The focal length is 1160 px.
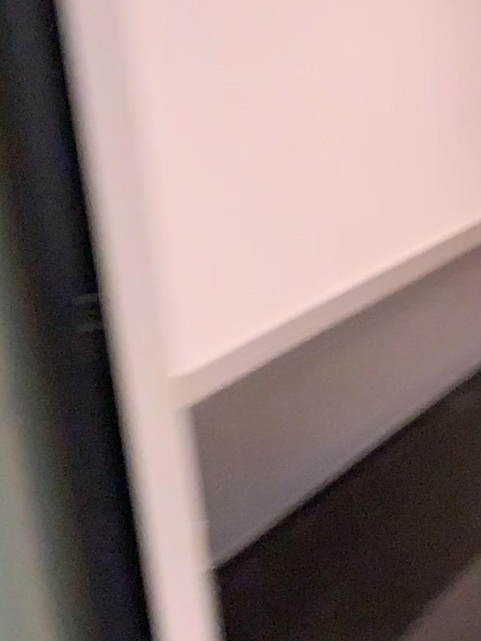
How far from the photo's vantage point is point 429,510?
2.86 m

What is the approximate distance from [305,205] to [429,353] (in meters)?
0.63

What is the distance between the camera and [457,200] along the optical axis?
4.26 metres

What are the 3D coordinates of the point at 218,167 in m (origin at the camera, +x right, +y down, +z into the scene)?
(-0.06, -0.39, 2.99)

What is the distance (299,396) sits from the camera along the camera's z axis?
2677mm

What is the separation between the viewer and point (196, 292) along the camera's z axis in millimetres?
2931

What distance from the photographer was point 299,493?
229cm

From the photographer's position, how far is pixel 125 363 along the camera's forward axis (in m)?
2.65

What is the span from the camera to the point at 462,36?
4.18m

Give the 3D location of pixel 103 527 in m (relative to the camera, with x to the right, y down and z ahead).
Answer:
(-0.21, 0.32, 1.75)

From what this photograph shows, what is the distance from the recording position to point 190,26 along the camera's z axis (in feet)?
9.37

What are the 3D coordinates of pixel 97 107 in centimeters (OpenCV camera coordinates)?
(-30, -45, 248)

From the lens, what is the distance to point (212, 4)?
9.60 ft
